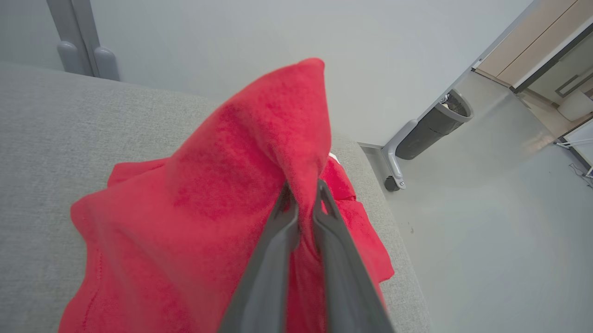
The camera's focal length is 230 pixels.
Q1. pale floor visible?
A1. Yes.

